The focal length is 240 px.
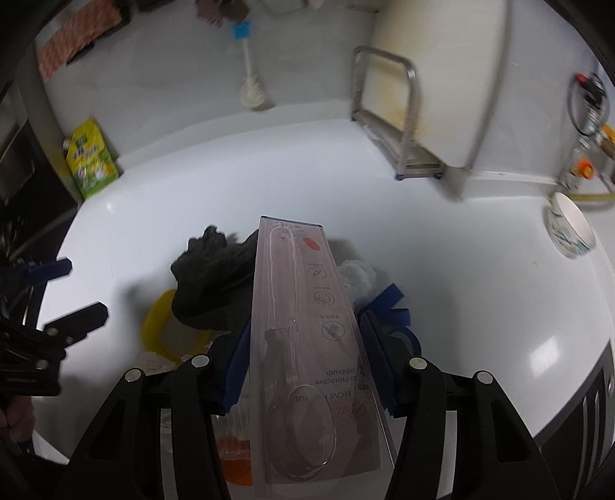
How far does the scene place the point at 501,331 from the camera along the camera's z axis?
0.177 metres

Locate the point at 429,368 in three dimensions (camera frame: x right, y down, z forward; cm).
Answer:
(4.3, 3.8, 7.0)

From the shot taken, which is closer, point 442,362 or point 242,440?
point 242,440

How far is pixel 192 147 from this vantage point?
1.326 feet

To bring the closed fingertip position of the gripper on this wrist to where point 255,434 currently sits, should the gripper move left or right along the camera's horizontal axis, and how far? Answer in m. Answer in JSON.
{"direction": "left", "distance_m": 0.021}

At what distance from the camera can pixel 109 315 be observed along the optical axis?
0.687 ft

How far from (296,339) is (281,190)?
233mm

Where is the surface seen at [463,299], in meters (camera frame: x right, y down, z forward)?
(0.157, 0.037, 0.201)

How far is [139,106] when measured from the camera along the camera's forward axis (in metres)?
0.301

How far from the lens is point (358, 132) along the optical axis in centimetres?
38.2

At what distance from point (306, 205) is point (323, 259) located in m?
0.143

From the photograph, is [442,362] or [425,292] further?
[425,292]

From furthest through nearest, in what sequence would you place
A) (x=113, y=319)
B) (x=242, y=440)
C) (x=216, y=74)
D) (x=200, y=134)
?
(x=200, y=134), (x=216, y=74), (x=113, y=319), (x=242, y=440)

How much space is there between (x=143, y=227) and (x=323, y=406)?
13.37 inches

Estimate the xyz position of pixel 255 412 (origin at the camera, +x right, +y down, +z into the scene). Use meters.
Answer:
(-0.021, 0.059, 0.077)

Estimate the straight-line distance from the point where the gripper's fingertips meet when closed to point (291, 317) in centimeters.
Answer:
1.8

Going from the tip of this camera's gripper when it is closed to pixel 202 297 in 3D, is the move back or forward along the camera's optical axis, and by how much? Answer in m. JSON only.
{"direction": "forward", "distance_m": 0.043}

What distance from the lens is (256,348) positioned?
100 millimetres

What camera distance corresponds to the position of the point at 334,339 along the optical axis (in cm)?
11.0

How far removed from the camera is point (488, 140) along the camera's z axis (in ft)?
0.686

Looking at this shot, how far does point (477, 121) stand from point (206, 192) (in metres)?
0.348

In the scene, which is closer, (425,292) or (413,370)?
(413,370)

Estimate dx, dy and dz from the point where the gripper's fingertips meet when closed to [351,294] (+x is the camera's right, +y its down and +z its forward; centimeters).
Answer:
(3.0, -1.3, 4.1)

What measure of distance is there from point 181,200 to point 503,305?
1.450 feet

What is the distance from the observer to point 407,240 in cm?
24.3

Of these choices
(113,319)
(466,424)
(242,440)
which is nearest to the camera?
(466,424)

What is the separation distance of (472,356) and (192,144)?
568mm
